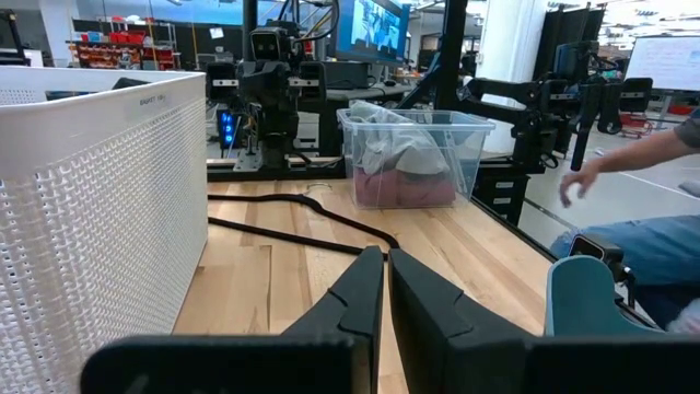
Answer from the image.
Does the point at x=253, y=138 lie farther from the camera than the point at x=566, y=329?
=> yep
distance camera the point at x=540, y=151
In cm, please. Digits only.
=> 82.3
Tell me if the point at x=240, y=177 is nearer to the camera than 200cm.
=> yep
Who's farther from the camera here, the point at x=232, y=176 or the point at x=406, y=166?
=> point at x=232, y=176
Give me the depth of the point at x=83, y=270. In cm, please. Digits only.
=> 17.0
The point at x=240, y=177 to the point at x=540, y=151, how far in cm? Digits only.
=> 67.7
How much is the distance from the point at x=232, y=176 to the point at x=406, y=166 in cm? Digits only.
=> 34.6
